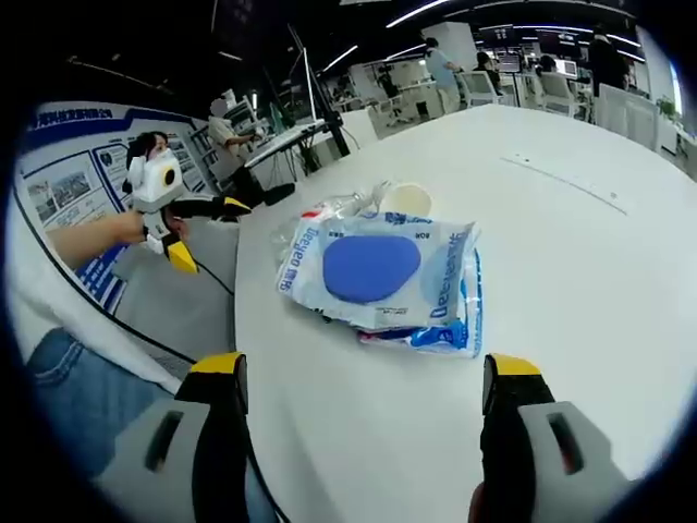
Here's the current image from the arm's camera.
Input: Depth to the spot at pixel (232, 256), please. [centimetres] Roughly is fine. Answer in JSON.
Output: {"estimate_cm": 47}
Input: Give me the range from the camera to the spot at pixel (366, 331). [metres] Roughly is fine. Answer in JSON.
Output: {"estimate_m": 0.19}
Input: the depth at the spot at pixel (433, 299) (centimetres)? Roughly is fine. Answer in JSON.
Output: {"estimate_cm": 17}
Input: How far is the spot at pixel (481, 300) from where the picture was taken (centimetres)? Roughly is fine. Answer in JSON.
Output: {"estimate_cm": 20}
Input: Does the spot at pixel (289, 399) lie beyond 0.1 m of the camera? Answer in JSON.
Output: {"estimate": true}
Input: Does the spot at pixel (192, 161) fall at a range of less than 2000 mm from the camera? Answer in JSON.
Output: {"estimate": false}
